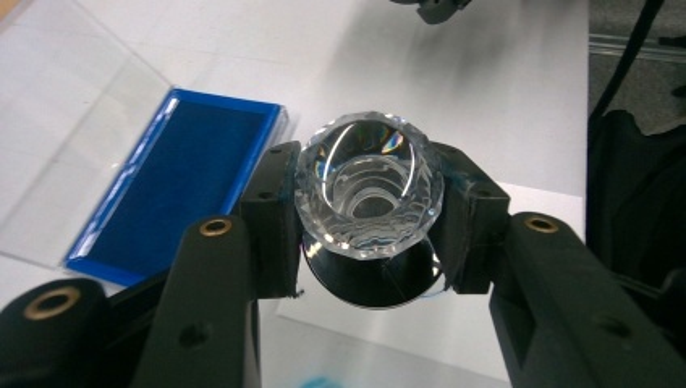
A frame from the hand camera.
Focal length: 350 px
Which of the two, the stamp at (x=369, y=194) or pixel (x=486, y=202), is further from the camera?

The stamp at (x=369, y=194)

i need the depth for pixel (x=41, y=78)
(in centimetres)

Approx. 28.8 centimetres

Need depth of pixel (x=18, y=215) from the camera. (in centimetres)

Approx. 22.9 centimetres

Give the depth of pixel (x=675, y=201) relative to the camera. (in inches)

Approx. 8.8 inches

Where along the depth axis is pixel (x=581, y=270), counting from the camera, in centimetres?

Approx. 6.3 centimetres

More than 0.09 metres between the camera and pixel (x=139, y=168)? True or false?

True

